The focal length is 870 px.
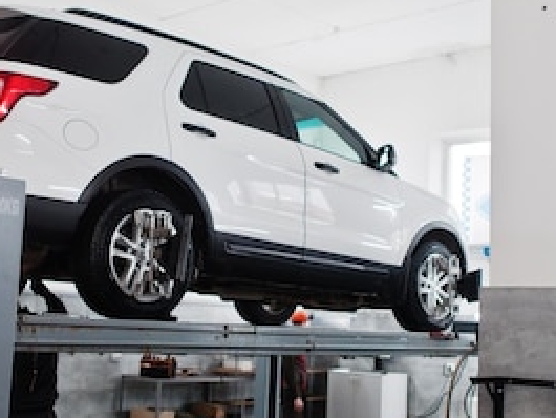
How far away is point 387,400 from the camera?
9.78 meters

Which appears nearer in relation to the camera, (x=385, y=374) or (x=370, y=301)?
(x=370, y=301)

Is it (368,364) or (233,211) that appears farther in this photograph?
(368,364)

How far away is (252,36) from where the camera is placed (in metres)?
9.87

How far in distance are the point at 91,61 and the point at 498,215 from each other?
1.88 meters

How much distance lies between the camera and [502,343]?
3677mm

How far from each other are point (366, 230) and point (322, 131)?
629 millimetres

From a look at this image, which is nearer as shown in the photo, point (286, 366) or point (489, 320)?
point (489, 320)

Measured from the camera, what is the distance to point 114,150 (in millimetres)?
3626

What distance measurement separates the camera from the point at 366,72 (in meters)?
11.1

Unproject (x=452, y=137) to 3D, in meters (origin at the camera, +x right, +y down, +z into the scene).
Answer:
(2.02, -0.83, 10.15)

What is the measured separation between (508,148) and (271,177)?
1.21 m

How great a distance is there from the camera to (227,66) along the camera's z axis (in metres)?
4.47

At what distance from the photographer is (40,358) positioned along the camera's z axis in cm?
482

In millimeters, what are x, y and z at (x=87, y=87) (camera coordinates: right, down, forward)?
(-800, -510, 3626)

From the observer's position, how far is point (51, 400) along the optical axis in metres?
5.01

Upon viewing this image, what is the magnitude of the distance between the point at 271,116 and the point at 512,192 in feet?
4.75

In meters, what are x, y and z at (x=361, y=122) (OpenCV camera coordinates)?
(1.05, -1.08, 10.97)

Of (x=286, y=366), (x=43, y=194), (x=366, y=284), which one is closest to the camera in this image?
(x=43, y=194)

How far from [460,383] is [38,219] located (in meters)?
7.15

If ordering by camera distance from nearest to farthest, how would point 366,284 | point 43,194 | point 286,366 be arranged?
point 43,194
point 366,284
point 286,366

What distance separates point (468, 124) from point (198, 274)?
258 inches

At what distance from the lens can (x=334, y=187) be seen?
4894 mm
